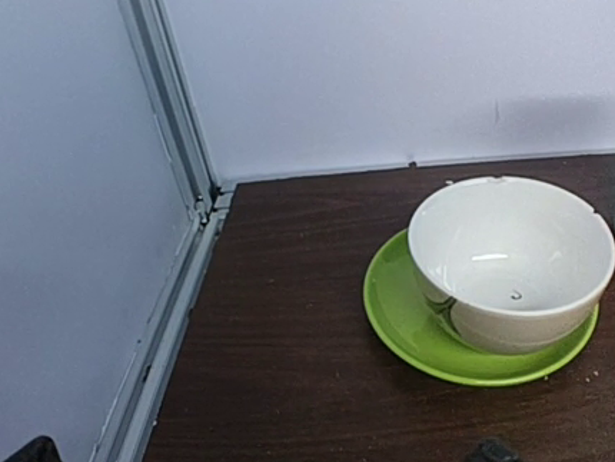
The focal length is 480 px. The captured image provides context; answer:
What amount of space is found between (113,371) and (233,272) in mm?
119

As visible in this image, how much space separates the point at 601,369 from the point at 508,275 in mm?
84

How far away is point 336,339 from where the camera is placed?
0.297m

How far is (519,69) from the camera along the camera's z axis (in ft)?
1.369

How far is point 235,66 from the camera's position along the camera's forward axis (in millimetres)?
441

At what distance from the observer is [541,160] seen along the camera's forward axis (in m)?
0.431

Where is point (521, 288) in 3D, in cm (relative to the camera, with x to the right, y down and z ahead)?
(13.5, 3.6, 28.2)

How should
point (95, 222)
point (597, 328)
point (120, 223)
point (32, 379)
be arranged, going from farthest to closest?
point (120, 223)
point (95, 222)
point (597, 328)
point (32, 379)

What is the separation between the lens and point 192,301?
35.4cm

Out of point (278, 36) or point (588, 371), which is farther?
point (278, 36)

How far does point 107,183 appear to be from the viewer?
348 millimetres

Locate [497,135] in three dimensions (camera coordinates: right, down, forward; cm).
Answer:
(19.3, -9.5, 45.7)

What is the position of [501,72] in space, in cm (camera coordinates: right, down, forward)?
(18.8, -15.0, 42.1)

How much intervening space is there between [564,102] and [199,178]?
0.386m

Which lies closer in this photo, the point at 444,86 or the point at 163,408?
the point at 163,408

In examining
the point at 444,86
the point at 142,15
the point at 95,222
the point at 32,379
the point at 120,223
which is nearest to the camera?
the point at 32,379

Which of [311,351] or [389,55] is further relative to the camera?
[389,55]

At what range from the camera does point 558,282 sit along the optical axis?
26.4 cm

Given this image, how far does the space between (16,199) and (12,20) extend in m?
0.112

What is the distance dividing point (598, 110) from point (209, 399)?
0.452m

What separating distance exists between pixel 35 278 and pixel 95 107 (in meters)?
0.147

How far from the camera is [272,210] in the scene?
42.5 centimetres

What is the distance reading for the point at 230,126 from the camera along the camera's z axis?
1.572 feet
